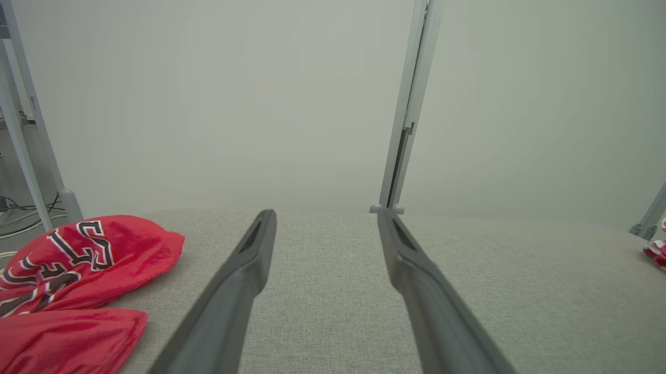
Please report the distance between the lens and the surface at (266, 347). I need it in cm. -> 21.7
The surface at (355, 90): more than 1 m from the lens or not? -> Nope
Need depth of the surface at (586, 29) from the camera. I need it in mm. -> 623
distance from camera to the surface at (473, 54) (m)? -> 0.645
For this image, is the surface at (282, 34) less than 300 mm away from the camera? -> Nope
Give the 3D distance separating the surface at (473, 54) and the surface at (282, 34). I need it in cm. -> 48.7
